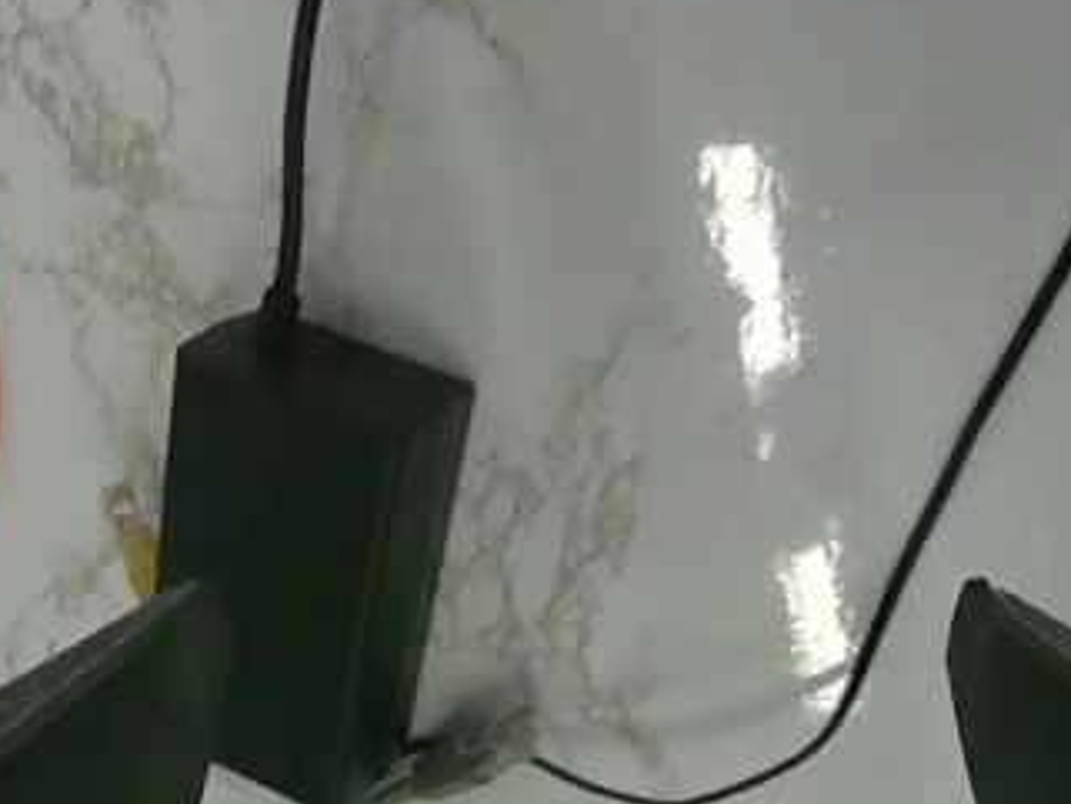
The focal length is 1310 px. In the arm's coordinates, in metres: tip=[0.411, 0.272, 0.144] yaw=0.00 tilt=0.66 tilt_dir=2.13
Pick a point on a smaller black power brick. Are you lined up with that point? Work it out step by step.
Smaller black power brick: pixel (318, 458)
Spot straight below the gripper: (830, 350)
Error right in the picture ≈ -0.100 m
Error up in the picture ≈ -0.024 m
Picture right, in the arm's axes = (cos(yaw), sin(yaw)) = (cos(0.00), sin(0.00)) = (1.000, 0.000)
Picture up, in the arm's axes = (-sin(yaw), cos(yaw)) = (0.000, 1.000)
Move = error right × picture right + error up × picture up = -0.100 × (1.000, 0.000) + (-0.024) × (0.000, 1.000) = (-0.100, -0.024) m
Target = tip + move = (0.411, 0.272) + (-0.100, -0.024) = (0.311, 0.248) m
Distance to move = √((-0.100)² + (-0.024)²) = 0.103 m
Lined up (within 0.02 m)? 0.103 ≥ 0.02, so no
